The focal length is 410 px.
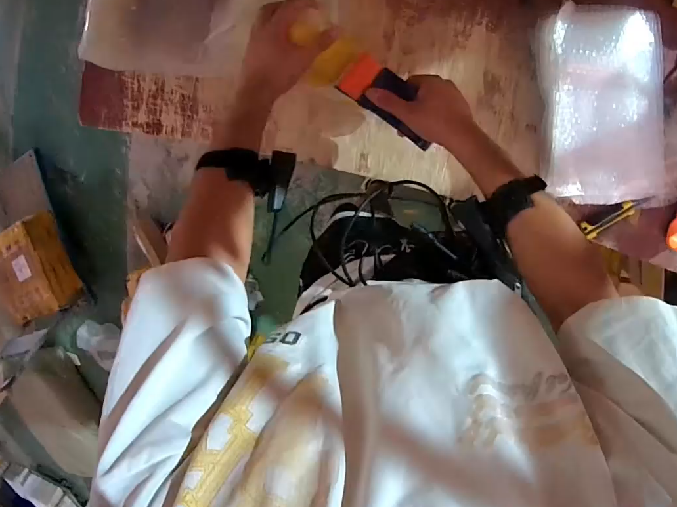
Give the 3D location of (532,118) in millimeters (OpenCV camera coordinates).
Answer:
(337, -248, 635)

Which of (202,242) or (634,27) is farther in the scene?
(634,27)

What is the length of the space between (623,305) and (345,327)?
274 mm

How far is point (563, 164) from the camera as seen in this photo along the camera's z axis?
57.3 centimetres

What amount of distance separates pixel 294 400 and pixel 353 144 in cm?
53.7

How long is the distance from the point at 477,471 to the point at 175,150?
1.557 meters

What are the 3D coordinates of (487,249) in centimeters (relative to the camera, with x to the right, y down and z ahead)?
(16.6, -0.5, 43.2)

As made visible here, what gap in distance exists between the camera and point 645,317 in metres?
0.292

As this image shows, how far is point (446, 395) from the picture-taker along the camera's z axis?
0.252m

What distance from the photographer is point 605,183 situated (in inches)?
22.42

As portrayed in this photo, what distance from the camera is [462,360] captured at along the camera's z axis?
11.03 inches

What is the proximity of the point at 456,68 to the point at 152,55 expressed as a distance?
1.765 feet

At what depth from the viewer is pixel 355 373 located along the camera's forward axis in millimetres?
308

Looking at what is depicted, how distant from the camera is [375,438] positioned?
0.230m

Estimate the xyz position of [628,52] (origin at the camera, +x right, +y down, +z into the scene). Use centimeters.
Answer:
(45.2, -34.3, 47.1)

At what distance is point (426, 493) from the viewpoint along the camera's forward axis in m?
0.188

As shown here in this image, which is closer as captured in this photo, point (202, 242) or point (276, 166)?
point (202, 242)

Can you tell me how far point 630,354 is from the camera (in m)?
0.273

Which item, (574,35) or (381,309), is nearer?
(381,309)

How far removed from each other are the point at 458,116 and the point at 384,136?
0.824 ft

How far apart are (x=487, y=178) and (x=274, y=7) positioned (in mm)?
339
